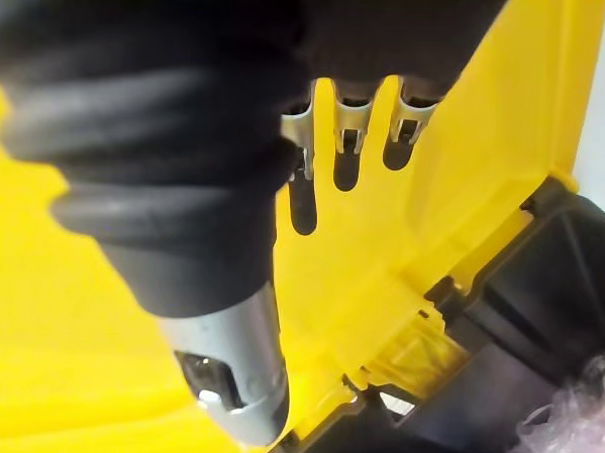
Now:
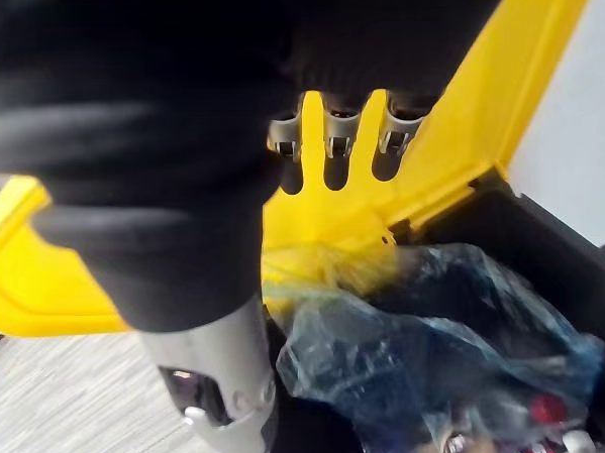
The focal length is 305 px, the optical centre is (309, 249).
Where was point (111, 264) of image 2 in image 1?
on the gripper
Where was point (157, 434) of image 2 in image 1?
out of view
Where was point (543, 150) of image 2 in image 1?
out of view
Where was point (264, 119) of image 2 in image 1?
on the gripper
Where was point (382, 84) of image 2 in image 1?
on the gripper
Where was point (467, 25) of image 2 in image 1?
on the gripper
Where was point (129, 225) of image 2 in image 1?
on the gripper
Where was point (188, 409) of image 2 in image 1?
on the gripper
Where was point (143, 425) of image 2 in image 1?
out of view
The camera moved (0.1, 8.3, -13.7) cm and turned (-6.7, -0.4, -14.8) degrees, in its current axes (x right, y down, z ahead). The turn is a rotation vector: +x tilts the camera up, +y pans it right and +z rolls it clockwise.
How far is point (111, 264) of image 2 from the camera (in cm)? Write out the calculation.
Same point in image 1: it moves with the camera, so can't triangulate
Estimated depth ~ 6.6 cm
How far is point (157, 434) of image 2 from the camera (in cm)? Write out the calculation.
Same point in image 1: out of view, so can't triangulate
Estimated depth ~ 91.7 cm
